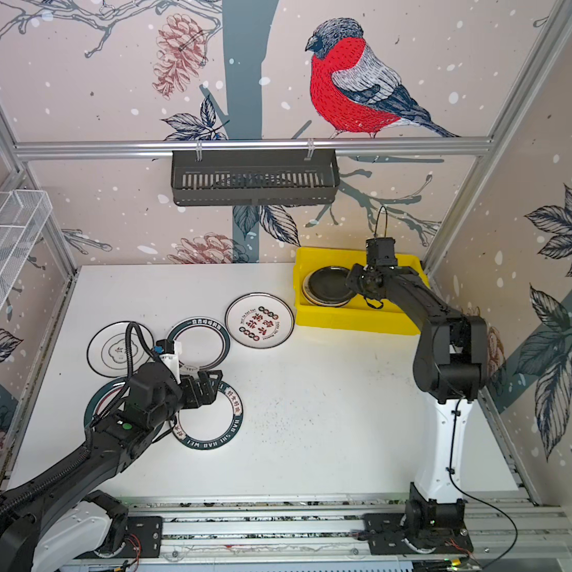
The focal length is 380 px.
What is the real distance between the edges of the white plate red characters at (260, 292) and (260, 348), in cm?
17.8
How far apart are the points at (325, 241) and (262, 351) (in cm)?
44.2
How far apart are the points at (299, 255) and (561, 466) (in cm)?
78.0
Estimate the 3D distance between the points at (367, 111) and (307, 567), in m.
1.015
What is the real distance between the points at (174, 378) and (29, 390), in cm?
50.0
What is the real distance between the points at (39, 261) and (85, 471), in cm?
79.0
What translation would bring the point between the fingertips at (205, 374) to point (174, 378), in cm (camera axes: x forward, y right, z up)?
-7.2, -5.9, 0.6
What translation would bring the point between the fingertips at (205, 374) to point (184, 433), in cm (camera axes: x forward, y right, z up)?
2.7, -5.0, -14.3
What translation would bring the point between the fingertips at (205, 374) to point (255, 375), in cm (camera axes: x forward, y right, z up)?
14.1, 12.4, -3.0
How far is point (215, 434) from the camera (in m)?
0.877
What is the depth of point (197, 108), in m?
0.926
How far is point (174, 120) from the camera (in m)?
0.945
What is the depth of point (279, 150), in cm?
96.8
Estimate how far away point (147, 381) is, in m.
0.638
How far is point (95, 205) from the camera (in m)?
1.111
